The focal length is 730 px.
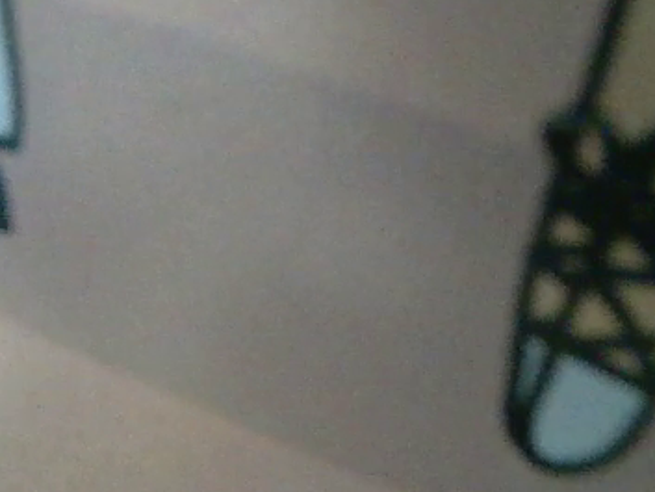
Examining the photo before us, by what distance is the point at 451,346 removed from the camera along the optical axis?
11.7cm

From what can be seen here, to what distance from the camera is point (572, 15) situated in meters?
0.093

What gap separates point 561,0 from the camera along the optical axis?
92 mm

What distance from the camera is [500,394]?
116 millimetres
